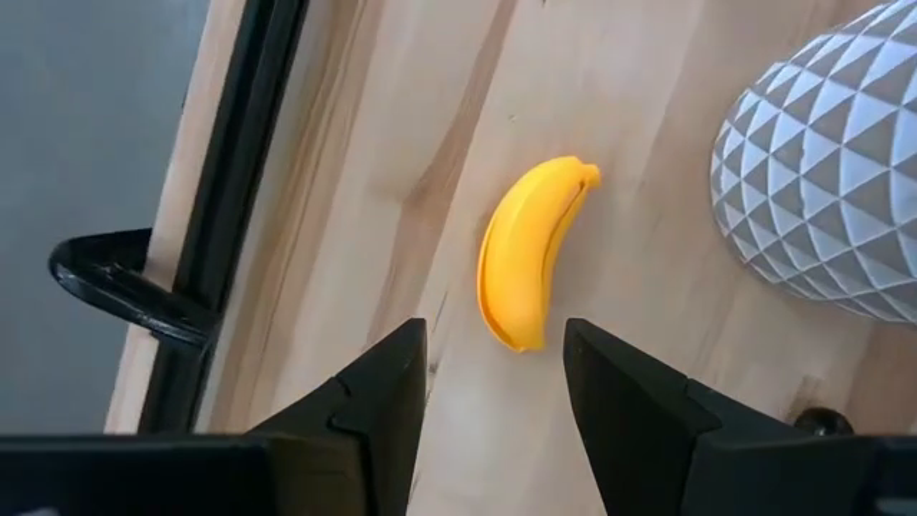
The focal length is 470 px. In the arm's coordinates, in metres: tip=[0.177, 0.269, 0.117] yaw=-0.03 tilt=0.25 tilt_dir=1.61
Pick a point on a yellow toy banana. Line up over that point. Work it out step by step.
Yellow toy banana: at (529, 257)
Where the gripper would land: (488, 281)
Gap right in the image ≈ 0.019 m
Gap up in the image ≈ 0.012 m
Image right, in the arm's axes = (cos(yaw), sin(yaw)) = (cos(-0.03), sin(-0.03)) = (1.000, -0.030)
Image up, in the arm's axes = (-sin(yaw), cos(yaw)) = (0.030, 1.000)
Move = gap right * image right + gap up * image up = 0.019 * (1.000, -0.030) + 0.012 * (0.030, 1.000) = (0.019, 0.011) m
Target = tip + move = (0.177, 0.269) + (0.019, 0.011) = (0.196, 0.280) m
Distance to move = sqrt(0.019^2 + 0.011^2) = 0.022 m
Already lined up (within 0.02 m)? 0.022 >= 0.02, so no
